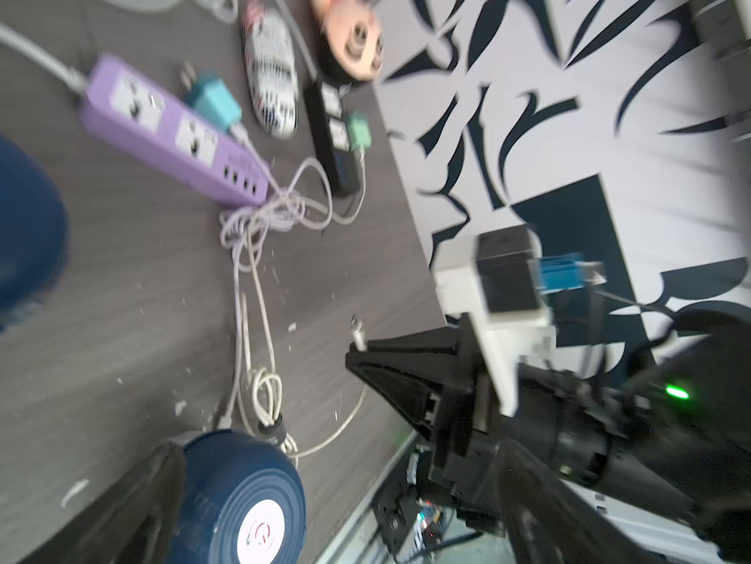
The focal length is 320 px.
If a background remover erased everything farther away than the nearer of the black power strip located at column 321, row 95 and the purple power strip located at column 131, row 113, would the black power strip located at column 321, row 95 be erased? Yes
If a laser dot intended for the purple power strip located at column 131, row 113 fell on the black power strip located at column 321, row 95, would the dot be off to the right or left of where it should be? Right
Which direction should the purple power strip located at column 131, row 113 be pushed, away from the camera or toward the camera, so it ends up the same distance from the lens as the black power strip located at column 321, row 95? Away from the camera
